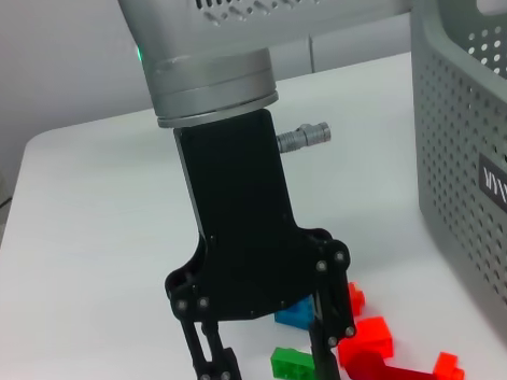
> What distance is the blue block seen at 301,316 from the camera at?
40.9 cm
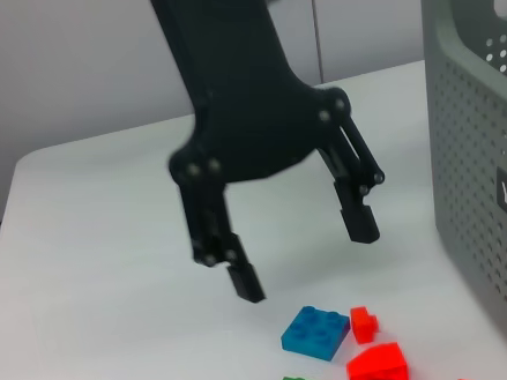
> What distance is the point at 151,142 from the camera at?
71.0 cm
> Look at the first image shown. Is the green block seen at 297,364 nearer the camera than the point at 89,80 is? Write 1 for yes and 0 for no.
1
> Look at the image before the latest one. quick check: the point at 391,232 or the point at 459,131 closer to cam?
the point at 459,131
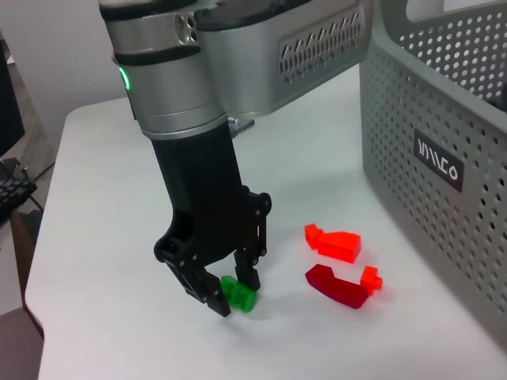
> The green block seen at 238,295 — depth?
36.2 cm
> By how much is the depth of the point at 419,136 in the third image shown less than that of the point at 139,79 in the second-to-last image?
44.6 cm
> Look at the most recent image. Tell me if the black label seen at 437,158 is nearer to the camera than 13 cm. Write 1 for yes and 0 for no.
0
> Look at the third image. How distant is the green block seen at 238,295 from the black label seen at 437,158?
17.2 cm
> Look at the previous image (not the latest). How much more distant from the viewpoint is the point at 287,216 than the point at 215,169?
20.4 cm
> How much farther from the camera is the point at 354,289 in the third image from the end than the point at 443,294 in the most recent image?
6.3 cm
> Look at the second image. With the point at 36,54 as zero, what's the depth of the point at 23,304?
-23.0 cm
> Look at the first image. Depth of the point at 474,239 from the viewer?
37.8 cm
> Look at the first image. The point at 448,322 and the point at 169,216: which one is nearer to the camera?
the point at 448,322
